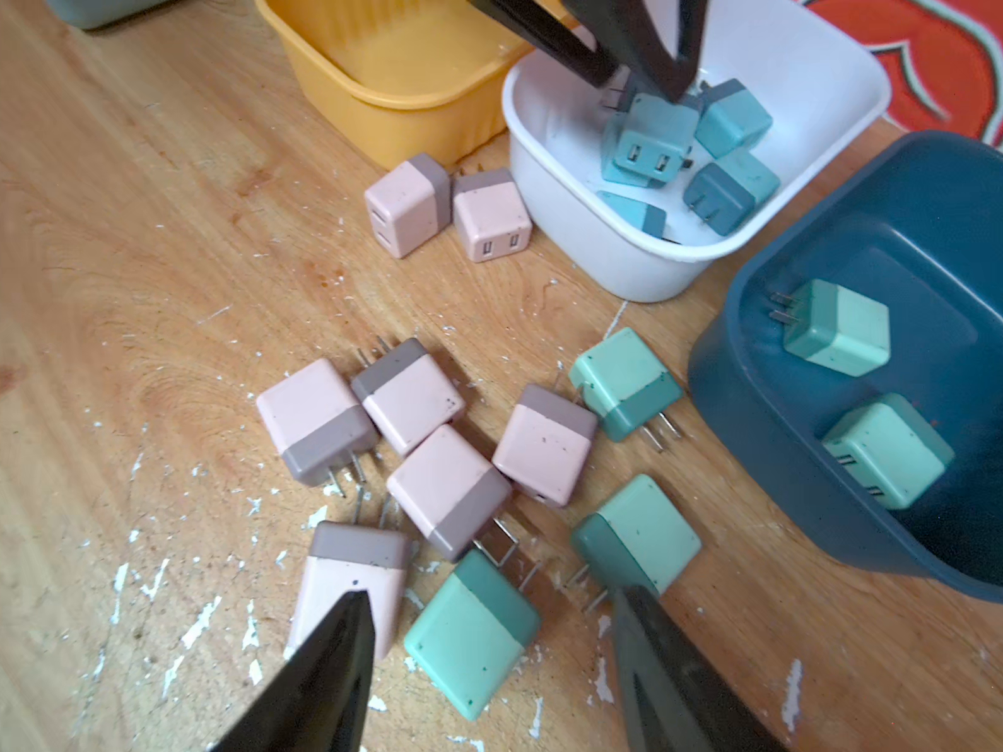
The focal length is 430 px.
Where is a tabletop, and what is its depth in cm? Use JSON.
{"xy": [97, 263], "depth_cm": 25.3}
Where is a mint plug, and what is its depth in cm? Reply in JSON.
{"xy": [469, 632], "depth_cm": 17.2}
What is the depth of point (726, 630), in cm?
20.5
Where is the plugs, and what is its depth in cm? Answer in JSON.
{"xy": [444, 487], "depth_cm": 19.1}
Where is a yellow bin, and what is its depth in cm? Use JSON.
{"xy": [400, 124], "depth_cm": 24.8}
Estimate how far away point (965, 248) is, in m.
0.284
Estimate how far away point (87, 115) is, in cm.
29.6
